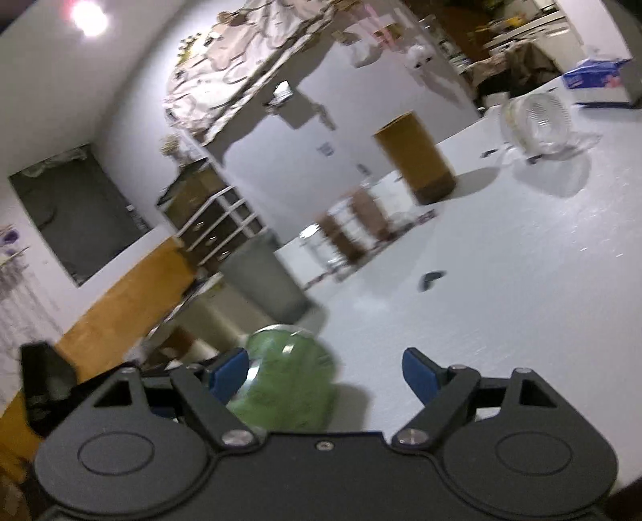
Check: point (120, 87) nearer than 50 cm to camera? no
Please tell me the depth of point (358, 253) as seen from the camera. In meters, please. about 0.418 m
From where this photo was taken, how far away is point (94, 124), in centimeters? about 123.4 cm
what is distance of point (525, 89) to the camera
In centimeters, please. about 85.0 cm
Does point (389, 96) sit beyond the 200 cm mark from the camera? no
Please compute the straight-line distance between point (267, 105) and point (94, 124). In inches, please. about 47.7 in
